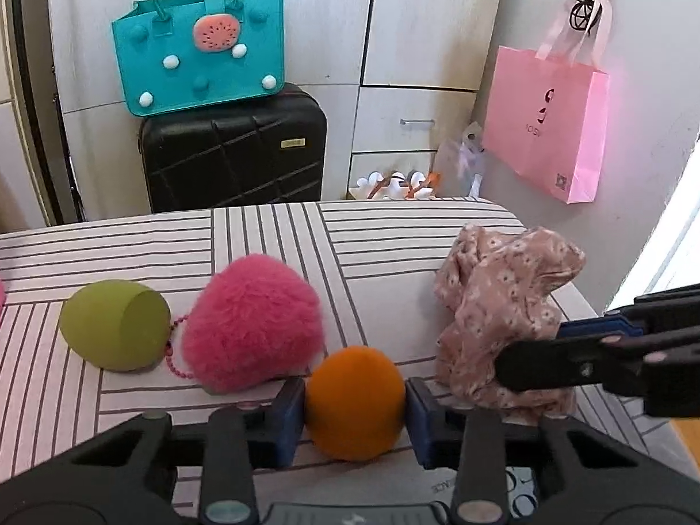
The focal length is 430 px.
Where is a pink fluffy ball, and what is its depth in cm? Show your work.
Location: (254, 326)
Edges: (182, 341), (318, 300)
Span in the image = sqrt((318 - 182)^2 + (341 - 300)^2) = 142 px
Real span ≈ 5.9 cm
Depth = focal length * real span / span in the image = 430 * 5.9 / 142 = 17.9 cm
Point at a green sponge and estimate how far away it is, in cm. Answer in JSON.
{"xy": [117, 323], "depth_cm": 15.4}
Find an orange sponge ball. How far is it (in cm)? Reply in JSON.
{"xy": [356, 394], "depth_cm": 13.7}
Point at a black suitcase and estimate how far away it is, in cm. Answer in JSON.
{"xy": [251, 152], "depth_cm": 73.5}
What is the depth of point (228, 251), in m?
0.240
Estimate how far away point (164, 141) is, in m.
0.664
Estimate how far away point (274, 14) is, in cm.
61.8
